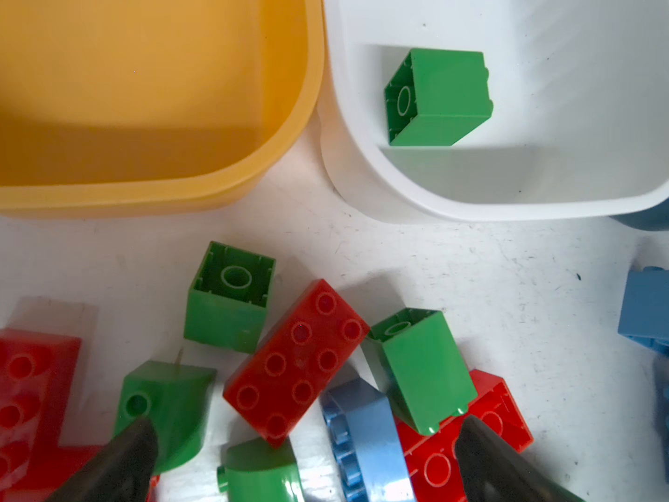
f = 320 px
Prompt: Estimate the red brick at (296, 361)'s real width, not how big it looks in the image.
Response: ~3.3 cm

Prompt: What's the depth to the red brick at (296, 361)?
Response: ~13.7 cm

